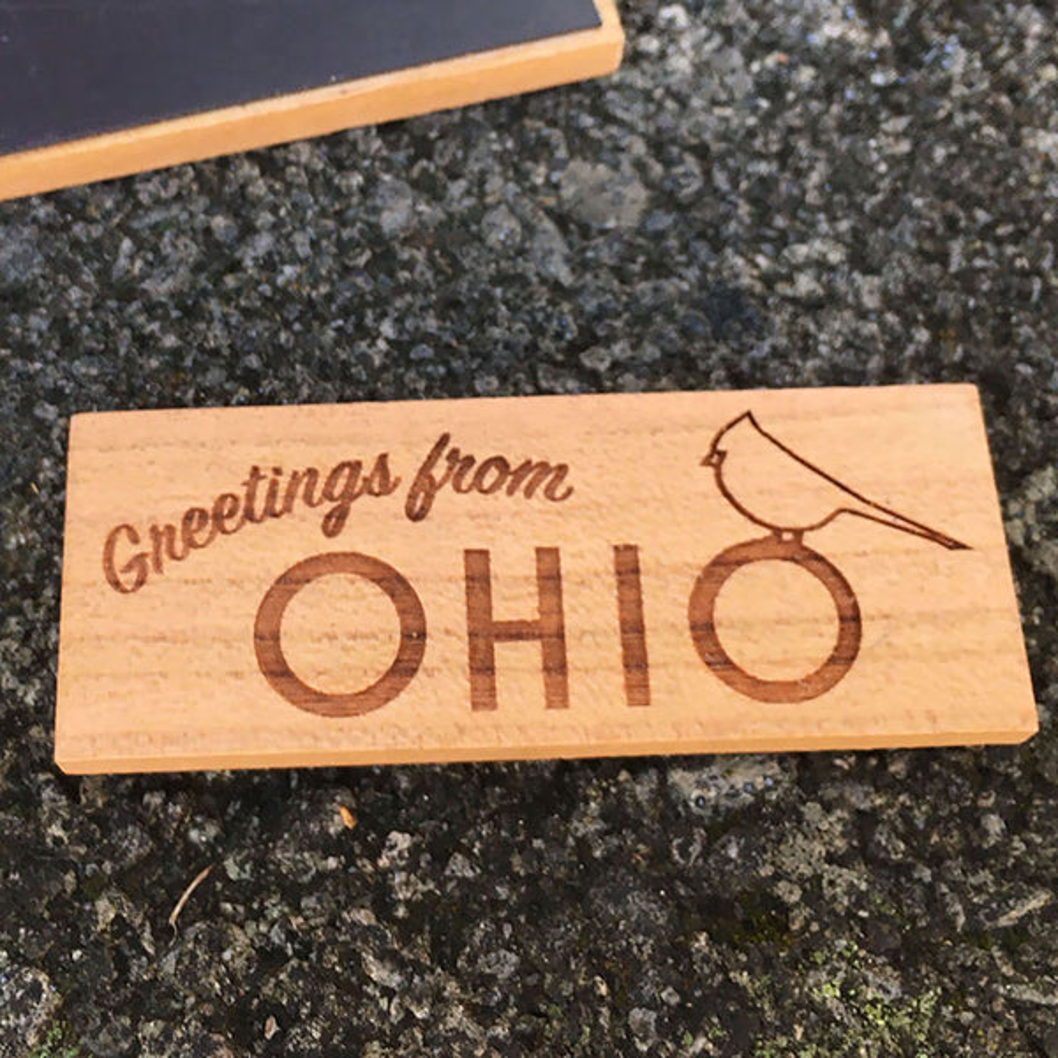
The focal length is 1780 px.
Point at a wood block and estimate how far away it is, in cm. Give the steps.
Position in the image: (536, 577)
Edge pixels: (64, 591), (1009, 570)
Size in the image = √((1009 - 64)² + (591 - 570)²) = 945 px
Real size ≈ 7.6 cm
Depth = focal length × real size / size in the image = 1780 × 7.6 / 945 = 14.3 cm
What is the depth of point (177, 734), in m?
0.140
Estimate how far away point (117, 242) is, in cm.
15.9
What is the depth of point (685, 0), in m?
0.169
